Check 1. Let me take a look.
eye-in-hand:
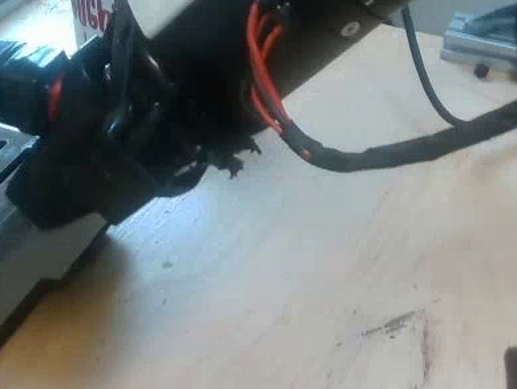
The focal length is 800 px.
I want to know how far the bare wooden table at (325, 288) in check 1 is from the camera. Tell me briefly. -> 419 mm.
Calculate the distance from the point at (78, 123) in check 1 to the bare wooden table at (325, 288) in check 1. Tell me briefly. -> 194 mm or so.
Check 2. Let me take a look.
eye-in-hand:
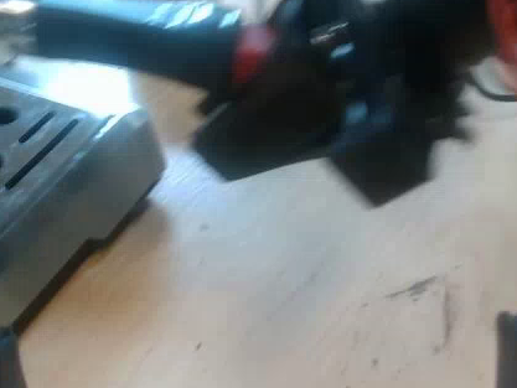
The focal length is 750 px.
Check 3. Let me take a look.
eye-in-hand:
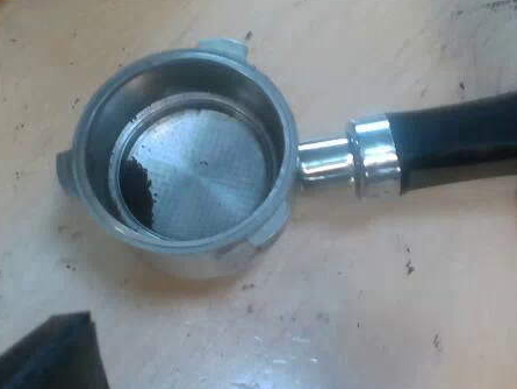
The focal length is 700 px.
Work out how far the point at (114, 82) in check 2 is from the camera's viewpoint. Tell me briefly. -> 539 mm from the camera.
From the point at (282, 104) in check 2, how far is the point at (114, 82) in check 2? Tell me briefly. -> About 321 mm apart.
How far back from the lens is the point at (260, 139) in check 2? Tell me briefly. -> Roughly 257 mm from the viewpoint.
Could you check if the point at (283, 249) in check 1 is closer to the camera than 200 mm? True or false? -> false
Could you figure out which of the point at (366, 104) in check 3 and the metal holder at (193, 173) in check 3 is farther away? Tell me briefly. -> Looks like the point at (366, 104) in check 3.
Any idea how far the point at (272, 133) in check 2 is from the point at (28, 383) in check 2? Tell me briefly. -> Straight line: 180 mm.
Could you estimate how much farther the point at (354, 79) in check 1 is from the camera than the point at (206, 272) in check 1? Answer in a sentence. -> The gap is 162 mm.
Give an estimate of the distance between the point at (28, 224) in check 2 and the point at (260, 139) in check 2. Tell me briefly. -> Estimated: 145 mm.
